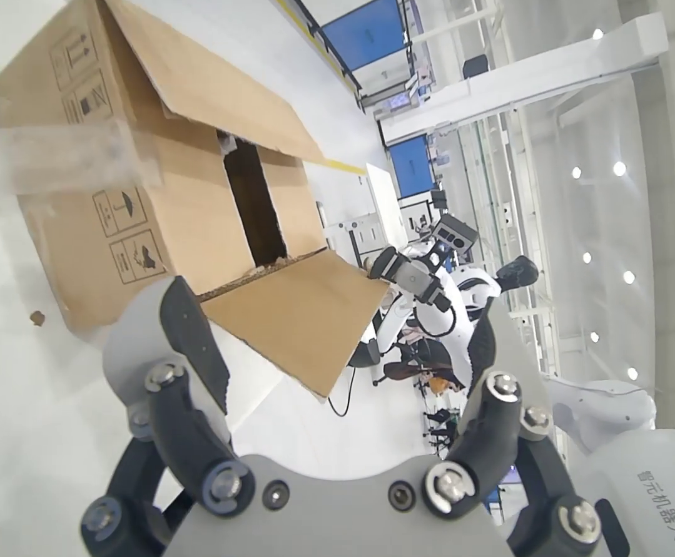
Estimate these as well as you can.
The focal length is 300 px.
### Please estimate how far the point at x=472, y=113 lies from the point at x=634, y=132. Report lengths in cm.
Just about 314.9 cm.

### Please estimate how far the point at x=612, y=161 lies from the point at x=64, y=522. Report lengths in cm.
Just about 833.1 cm.

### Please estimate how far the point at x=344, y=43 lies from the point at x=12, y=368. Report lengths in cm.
Just about 486.0 cm.

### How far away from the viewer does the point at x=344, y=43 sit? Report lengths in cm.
389.6 cm.

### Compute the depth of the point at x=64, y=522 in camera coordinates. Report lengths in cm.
Its depth is about 23.5 cm.

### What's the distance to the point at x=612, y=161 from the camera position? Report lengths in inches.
Looks like 223.5 in.

